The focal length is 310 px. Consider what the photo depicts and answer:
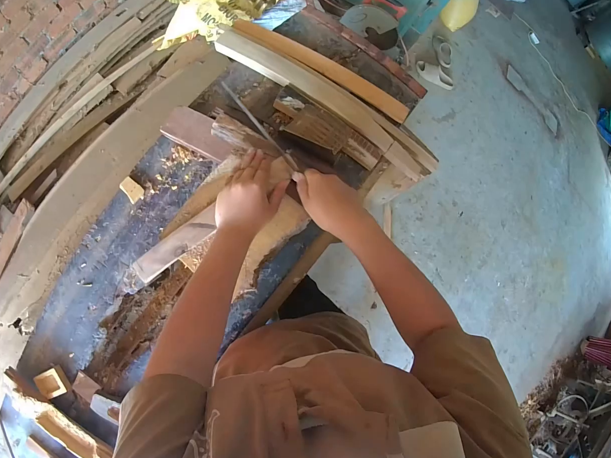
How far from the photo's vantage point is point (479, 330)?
4.886ft

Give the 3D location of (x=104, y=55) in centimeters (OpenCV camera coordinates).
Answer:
(-81.4, -76.6, 94.3)

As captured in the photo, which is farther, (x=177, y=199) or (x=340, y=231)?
(x=177, y=199)

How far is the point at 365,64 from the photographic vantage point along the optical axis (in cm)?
67.7

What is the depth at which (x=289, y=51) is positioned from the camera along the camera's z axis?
0.615 meters

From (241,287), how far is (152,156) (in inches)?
14.19

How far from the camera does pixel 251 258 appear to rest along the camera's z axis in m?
0.454

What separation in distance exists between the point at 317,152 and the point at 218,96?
24.9 cm

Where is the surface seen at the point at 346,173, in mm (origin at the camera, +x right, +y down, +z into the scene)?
(91, -120, 655)

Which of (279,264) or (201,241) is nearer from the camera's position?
(201,241)

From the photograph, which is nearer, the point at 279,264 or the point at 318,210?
the point at 318,210

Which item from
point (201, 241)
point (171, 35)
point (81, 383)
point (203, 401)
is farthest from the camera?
point (171, 35)

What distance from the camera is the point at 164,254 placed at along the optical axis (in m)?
0.425

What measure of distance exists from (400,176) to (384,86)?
0.260 metres

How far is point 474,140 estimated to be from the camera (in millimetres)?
1569

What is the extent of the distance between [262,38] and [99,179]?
2.170 feet

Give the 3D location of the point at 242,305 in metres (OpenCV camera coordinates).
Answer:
(-0.124, 0.152, 0.589)

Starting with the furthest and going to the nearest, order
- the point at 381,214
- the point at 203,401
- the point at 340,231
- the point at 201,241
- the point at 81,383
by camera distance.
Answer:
the point at 381,214
the point at 81,383
the point at 201,241
the point at 340,231
the point at 203,401

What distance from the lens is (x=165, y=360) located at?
26.6cm

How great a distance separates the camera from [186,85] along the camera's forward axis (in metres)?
0.928

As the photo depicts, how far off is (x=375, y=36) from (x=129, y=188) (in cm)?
116.3

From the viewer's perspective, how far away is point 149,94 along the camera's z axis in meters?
0.862

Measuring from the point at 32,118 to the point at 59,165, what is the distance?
0.923ft
